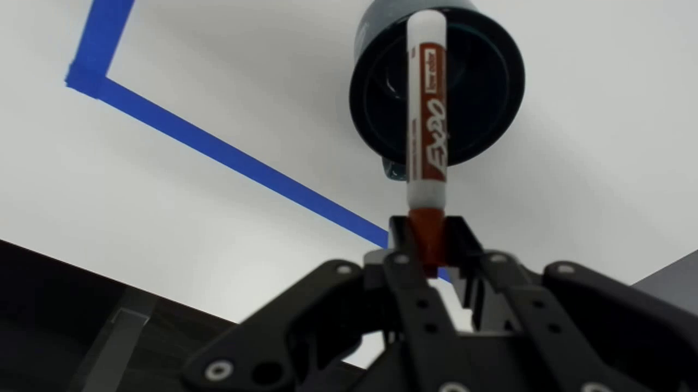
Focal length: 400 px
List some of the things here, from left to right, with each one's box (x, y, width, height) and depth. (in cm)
1. blue tape: [65, 0, 323, 248], 29.5 cm
2. dark teal mug: [350, 0, 175, 180], 25.4 cm

